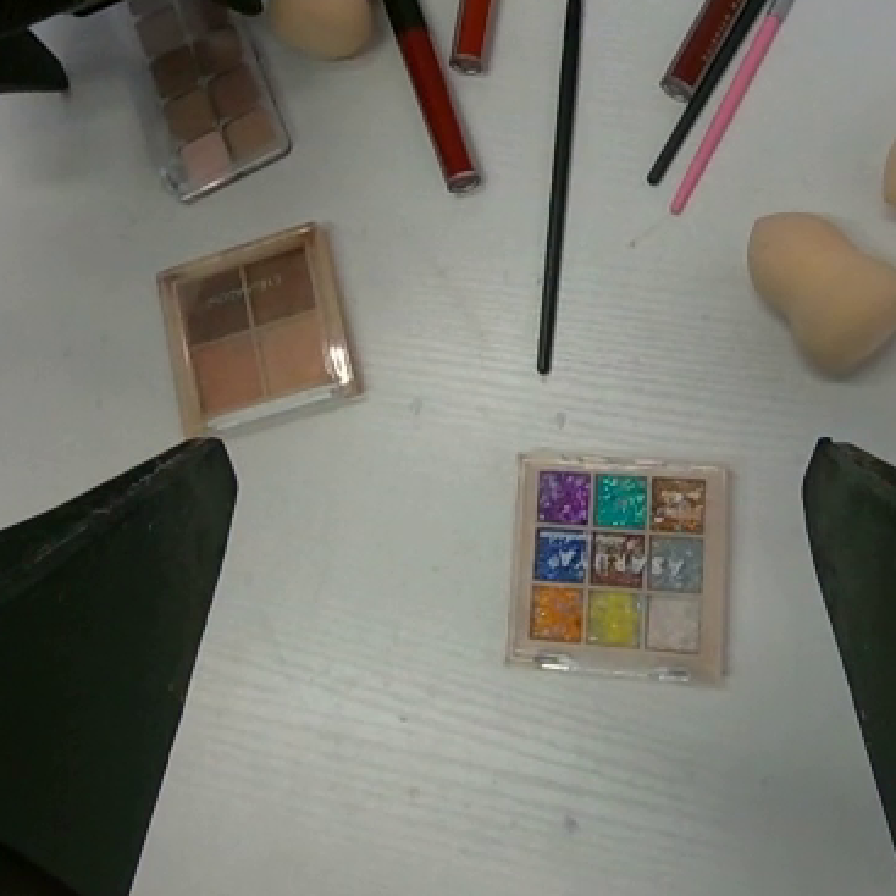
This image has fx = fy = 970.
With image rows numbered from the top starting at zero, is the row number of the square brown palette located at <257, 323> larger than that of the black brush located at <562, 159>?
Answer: yes
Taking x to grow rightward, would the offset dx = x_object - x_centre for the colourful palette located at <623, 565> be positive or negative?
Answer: positive
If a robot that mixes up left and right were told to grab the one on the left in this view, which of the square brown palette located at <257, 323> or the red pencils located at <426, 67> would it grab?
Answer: the red pencils
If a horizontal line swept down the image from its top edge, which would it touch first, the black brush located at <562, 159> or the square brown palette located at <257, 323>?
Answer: the black brush
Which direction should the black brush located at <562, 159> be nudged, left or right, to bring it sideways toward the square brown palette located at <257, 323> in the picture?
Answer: left
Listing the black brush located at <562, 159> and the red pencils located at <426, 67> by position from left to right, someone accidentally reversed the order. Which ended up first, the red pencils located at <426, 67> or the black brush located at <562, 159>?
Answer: the black brush
